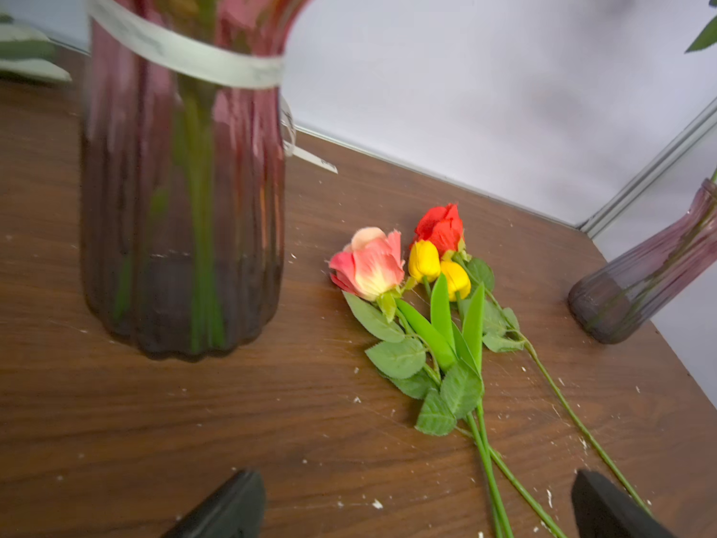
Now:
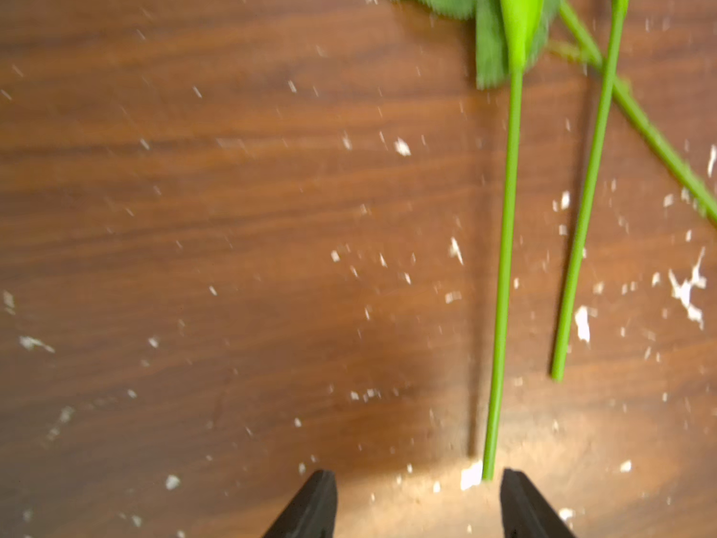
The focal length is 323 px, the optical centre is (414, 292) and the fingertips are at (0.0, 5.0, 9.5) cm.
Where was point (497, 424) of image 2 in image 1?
out of view
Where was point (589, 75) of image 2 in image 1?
[476, 445]
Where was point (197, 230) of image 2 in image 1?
out of view
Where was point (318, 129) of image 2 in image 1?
[320, 493]
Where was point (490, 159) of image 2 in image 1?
[432, 508]
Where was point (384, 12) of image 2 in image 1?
[365, 408]
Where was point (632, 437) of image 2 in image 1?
out of view
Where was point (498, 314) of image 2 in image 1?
out of view
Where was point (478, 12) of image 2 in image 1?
[427, 396]
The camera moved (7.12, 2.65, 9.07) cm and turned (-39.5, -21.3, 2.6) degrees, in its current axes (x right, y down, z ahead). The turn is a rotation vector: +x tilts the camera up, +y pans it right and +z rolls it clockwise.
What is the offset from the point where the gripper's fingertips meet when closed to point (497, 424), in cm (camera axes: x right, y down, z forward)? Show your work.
Same point in image 1: out of view, so can't triangulate
Depth by eye ≈ 14.0 cm
Right of the camera ≈ 3.6 cm
Down from the camera ≈ 5.3 cm
Offset = (right, down, depth) - fingertips = (3.6, 5.3, 14.0) - (0.0, 5.0, 9.5) = (3.6, 0.3, 4.5) cm
Is that point where the fingertips would close? no
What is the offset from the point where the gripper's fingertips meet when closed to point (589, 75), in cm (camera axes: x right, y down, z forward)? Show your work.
Same point in image 1: (476, 445)
Lens distortion: small, but non-square pixels can throw off triangulation
Depth by eye ≈ 16.2 cm
Right of the camera ≈ 8.8 cm
Down from the camera ≈ -10.2 cm
Offset = (right, down, depth) - fingertips = (8.8, -10.2, 16.2) - (0.0, 5.0, 9.5) = (8.8, -15.2, 6.7) cm
Is that point where the fingertips would close? no
